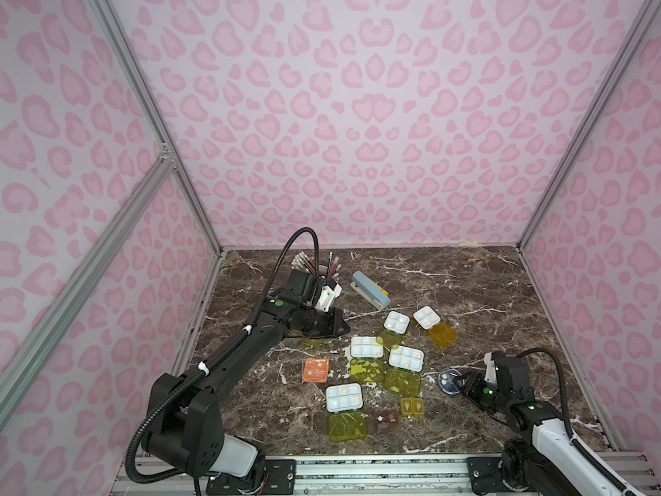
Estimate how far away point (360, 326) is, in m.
1.017
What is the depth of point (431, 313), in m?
1.033
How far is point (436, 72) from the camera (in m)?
0.832
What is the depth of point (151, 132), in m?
0.887
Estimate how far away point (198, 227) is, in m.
1.146
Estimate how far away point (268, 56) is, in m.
0.800
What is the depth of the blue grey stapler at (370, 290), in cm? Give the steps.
Edge pixels: (352, 275), (388, 306)
True size ~ 15.8 cm
Size in the image = sqrt((388 - 352)**2 + (306 - 275)**2) = 48 px
Focal length ~ 320 px
Distance = focal length * true size / size in the image = 320 * 15.8 / 48 = 105.3 cm
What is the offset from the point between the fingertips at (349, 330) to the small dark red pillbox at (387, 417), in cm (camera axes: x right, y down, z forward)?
9.9, 23.1, 1.8
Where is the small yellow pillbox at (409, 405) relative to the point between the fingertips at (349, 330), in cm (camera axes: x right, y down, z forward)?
15.8, 19.9, 1.6
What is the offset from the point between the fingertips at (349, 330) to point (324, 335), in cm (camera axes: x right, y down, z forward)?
-5.5, -0.5, -9.0
